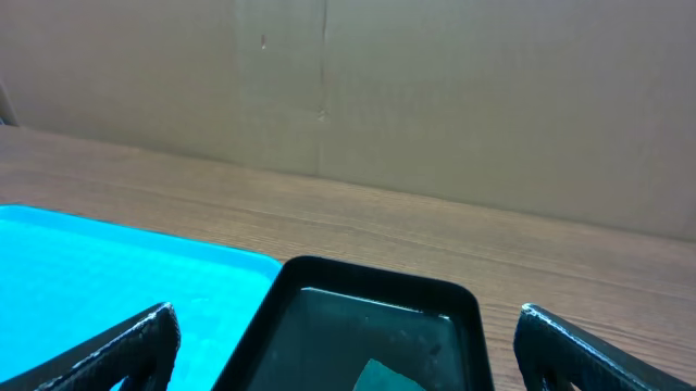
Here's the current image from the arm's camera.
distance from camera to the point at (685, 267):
49.3cm
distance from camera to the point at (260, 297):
36.1cm
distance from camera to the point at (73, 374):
6.0cm
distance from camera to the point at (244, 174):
64.5cm
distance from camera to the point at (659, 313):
39.7cm
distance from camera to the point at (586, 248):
51.5cm
